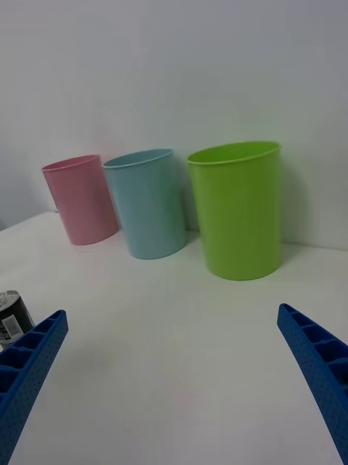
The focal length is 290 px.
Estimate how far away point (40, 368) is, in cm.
10.9
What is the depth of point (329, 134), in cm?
47.9
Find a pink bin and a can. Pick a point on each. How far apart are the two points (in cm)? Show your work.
Pink bin: at (81, 194), depth ~ 75.3 cm
Can: at (14, 318), depth ~ 40.8 cm
Difference across the image ~ 22.8 cm
Depth difference = 75.3 - 40.8 = 34.5 cm
Distance = sqrt(difference across the image**2 + depth difference**2) = sqrt(22.8**2 + 34.5**2) = 41.4 cm
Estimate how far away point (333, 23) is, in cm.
41.6
